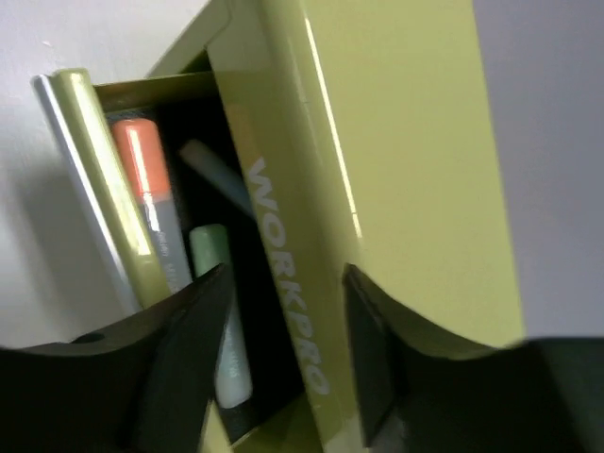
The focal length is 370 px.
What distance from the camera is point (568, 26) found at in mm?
333

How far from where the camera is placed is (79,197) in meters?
0.155

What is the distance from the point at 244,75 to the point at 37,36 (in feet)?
0.647

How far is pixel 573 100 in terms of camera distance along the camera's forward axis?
1.133 ft

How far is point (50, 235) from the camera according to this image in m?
0.256

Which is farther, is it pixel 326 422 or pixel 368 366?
pixel 326 422

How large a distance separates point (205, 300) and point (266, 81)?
90 mm

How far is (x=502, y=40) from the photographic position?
1.229 feet

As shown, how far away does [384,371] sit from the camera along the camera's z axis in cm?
7.3

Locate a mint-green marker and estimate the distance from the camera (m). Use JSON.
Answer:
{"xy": [232, 366], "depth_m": 0.231}

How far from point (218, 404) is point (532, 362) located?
0.242 meters

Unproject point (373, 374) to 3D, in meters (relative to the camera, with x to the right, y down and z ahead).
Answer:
(0.016, 0.032, 0.084)

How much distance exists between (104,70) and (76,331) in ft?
0.642

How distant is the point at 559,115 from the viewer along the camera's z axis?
0.357 metres

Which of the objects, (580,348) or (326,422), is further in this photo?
(326,422)

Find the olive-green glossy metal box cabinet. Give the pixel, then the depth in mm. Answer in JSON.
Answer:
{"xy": [396, 142], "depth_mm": 163}

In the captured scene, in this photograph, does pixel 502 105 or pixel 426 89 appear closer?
pixel 426 89

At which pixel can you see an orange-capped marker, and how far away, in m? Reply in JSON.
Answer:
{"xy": [146, 179], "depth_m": 0.196}

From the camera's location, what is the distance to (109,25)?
279 millimetres

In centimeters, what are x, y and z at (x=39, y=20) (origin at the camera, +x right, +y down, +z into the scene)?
(-18.2, -14.6, 25.3)
